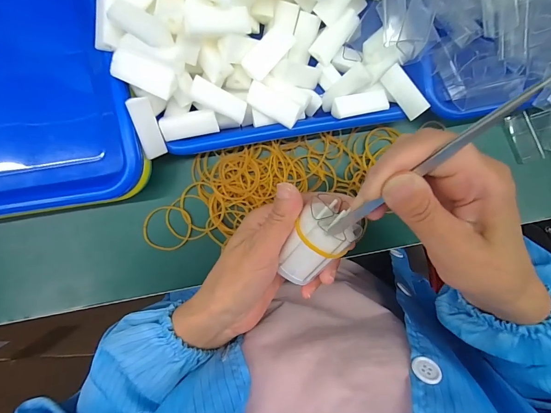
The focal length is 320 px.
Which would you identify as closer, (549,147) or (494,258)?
(494,258)

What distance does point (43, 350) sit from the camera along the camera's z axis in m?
0.561

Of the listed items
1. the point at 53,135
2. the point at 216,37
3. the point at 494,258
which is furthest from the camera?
the point at 53,135

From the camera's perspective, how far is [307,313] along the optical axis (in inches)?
11.79

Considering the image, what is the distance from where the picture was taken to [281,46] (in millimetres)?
256

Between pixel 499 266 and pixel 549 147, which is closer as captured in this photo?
pixel 499 266

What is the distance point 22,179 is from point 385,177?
29.5 cm

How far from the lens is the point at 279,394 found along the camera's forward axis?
0.701ft

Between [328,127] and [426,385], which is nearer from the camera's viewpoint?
[426,385]

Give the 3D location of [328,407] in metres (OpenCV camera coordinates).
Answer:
(0.034, 0.130, 0.207)

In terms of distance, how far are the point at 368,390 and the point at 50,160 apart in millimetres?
303

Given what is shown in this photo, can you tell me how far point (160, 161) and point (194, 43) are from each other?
0.336 feet

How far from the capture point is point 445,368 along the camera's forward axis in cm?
22.8

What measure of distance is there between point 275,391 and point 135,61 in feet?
0.823

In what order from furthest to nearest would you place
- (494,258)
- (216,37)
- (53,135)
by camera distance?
1. (53,135)
2. (216,37)
3. (494,258)

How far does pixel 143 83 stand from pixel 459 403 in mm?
312

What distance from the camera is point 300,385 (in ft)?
0.719

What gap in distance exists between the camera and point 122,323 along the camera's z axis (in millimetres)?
270

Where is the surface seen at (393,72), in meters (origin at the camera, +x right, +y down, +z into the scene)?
(0.098, -0.111, 0.263)

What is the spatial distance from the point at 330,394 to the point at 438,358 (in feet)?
0.293

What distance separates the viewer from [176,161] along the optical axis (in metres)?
0.303

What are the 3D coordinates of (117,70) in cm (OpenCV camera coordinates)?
(-11.6, -10.0, 24.3)

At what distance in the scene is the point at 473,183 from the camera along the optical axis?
6.21 inches
